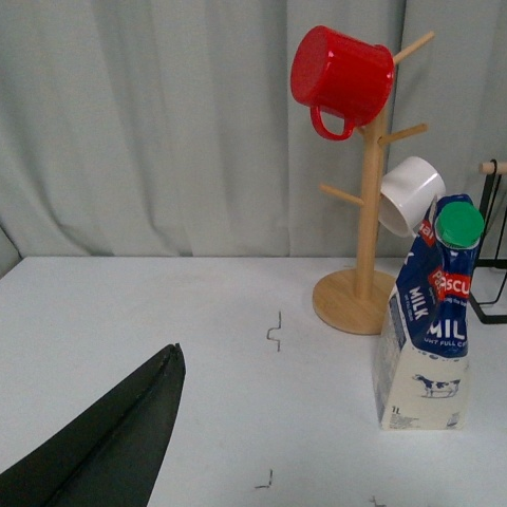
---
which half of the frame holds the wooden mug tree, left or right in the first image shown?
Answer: right
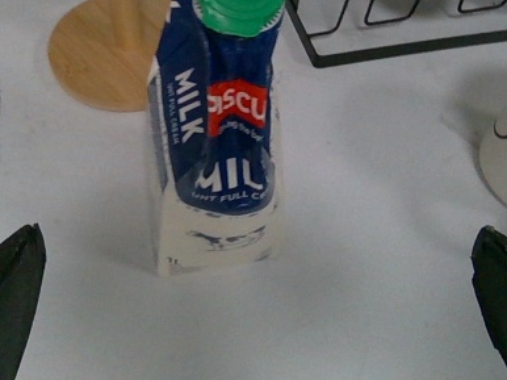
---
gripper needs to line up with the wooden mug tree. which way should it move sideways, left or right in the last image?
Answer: left
